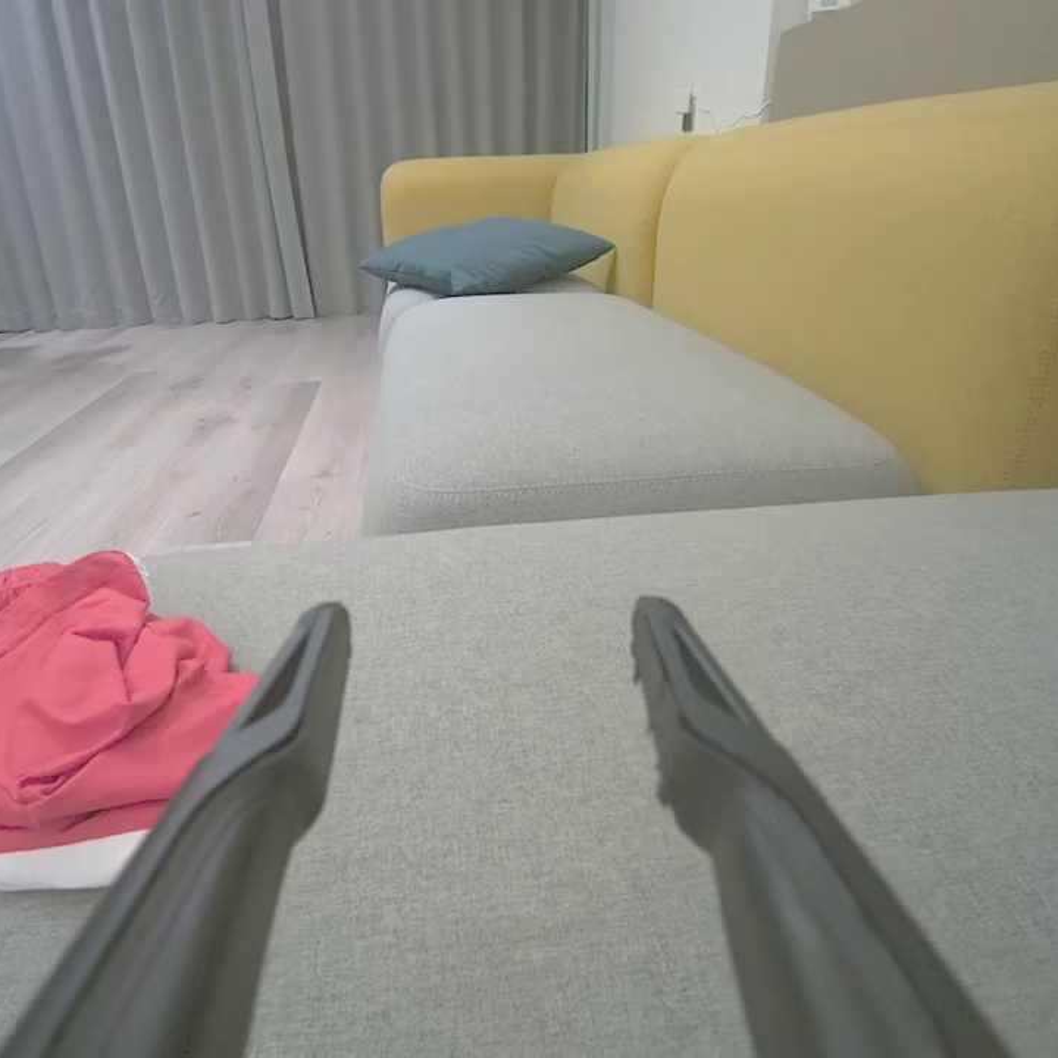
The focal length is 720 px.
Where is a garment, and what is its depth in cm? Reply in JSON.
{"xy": [52, 703], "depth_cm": 27.5}
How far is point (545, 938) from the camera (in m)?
0.229
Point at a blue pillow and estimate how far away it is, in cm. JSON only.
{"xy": [495, 254], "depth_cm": 168.0}
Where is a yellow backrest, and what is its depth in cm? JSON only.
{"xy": [1024, 266], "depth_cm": 62.4}
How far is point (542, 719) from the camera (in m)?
0.314
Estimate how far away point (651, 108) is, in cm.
245.7
